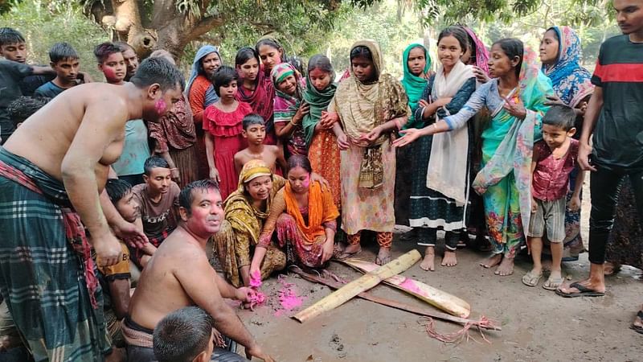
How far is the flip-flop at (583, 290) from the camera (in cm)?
345.5
